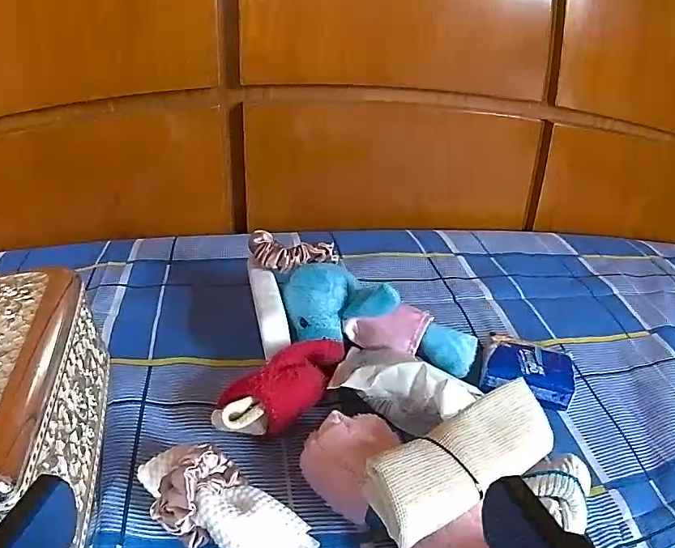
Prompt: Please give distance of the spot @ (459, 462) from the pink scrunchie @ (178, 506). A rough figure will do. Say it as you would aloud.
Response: Six inches.

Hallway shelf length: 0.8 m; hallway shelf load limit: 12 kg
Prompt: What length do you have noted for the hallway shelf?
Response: 0.8 m

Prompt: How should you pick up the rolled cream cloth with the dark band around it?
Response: Grip it gently around the middle, near the band, so that it stays rolled.

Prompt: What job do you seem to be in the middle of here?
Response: Tidying up scattered items

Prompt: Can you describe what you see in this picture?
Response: Plush toys, scrunchies, a blue packet and some cloth items lie on a blue plaid cover beside a patterned box, with wooden panels behind.

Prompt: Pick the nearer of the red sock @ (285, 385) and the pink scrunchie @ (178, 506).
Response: The pink scrunchie.

